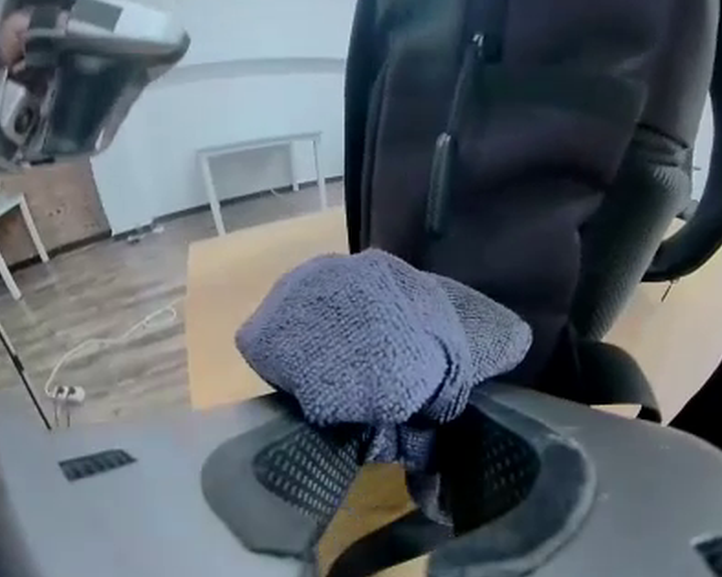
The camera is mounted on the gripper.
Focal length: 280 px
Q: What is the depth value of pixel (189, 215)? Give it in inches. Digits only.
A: 109.6
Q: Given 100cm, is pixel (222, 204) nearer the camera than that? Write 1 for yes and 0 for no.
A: 0
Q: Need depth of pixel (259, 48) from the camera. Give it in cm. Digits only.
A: 211.6
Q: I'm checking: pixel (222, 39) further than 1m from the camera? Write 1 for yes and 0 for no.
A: 1
